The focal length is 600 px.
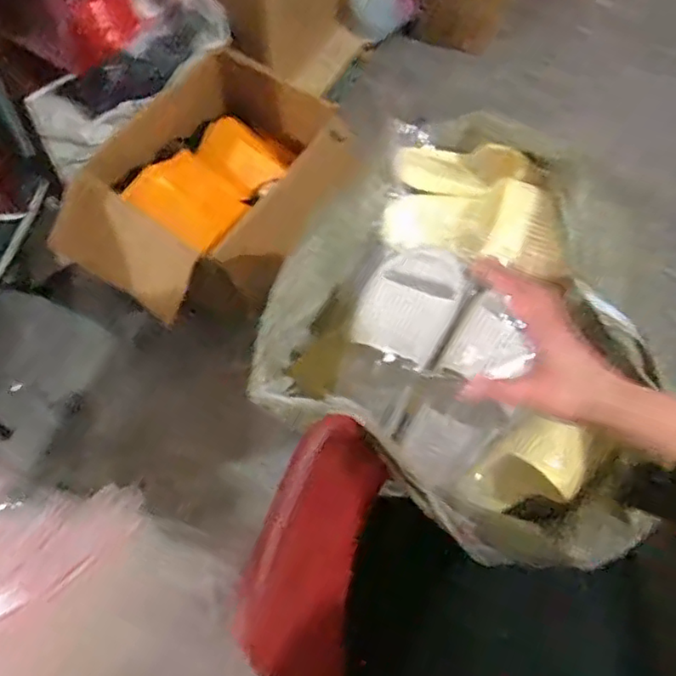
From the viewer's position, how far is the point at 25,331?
1477mm

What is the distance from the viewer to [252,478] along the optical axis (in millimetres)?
1479

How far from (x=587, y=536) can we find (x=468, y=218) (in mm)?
396

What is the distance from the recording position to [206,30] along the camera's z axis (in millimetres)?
1648

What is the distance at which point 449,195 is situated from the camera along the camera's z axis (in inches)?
31.70

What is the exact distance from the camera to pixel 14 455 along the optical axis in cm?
144.2

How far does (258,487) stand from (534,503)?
33.52 inches

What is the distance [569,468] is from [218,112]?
4.460ft

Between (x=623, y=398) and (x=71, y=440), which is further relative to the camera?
(x=71, y=440)

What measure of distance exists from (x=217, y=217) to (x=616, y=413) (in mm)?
1227

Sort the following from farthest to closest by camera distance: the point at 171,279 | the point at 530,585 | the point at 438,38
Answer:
the point at 438,38
the point at 171,279
the point at 530,585

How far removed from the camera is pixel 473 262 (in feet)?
2.44

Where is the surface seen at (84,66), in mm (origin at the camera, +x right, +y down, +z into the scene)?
(-648, -694, 1495)

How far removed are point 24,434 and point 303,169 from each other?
37.96 inches

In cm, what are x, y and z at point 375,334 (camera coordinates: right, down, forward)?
(4.4, -0.4, 71.7)

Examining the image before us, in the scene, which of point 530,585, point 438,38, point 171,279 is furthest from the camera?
point 438,38

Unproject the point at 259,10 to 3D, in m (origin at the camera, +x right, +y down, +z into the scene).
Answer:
(-0.246, -1.032, 1.861)

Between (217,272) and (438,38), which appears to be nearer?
(217,272)

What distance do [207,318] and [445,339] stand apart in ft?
2.97

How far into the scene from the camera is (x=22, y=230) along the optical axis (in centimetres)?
119.8

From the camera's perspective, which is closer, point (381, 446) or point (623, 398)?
point (623, 398)

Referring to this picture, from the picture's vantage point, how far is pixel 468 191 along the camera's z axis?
812 mm

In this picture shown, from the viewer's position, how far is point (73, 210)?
133.5cm
